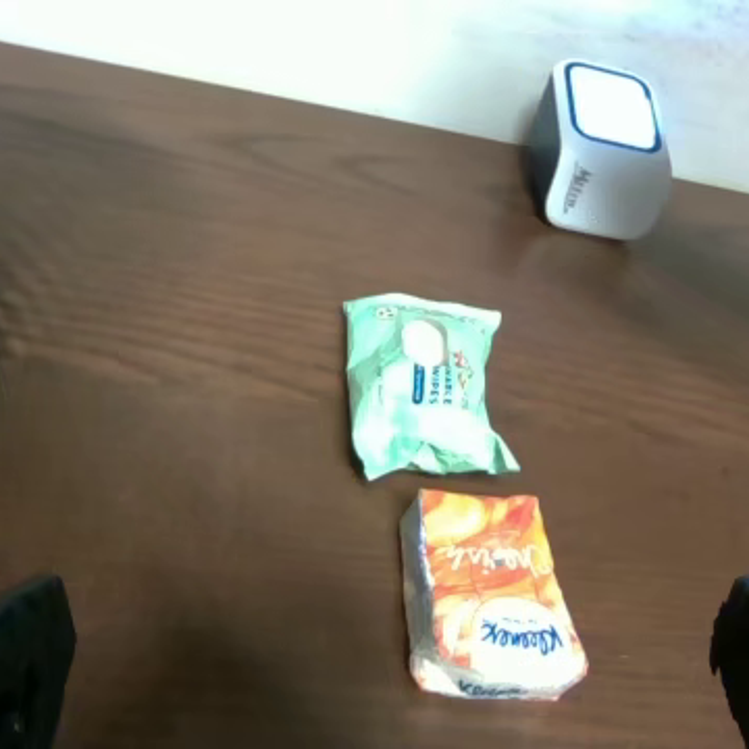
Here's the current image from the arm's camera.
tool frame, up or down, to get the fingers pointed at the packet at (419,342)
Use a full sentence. To aim directly at the packet at (419,342), the end effector must shift, in its own frame, down.
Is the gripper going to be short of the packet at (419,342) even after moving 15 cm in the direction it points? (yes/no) Yes
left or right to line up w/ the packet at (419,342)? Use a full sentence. From the hand's current position, the packet at (419,342) is to the right.
